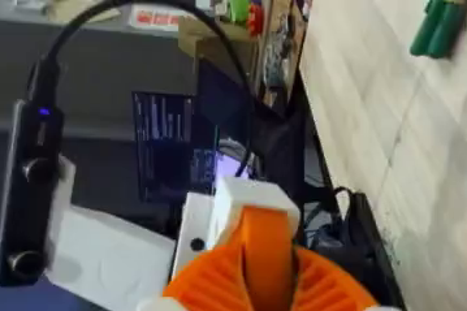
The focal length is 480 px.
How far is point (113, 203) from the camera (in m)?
2.625
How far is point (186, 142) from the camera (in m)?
1.906
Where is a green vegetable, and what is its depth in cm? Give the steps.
Location: (442, 29)
Opposite edges: (422, 21), (459, 34)
Apparent size = √((459 − 422)² + (34 − 21)²) = 39 px
Actual size ≈ 2.8 cm
Distance = focal length × actual size / apparent size = 480 × 2.8 / 39 = 34.5 cm
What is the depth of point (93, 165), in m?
2.752
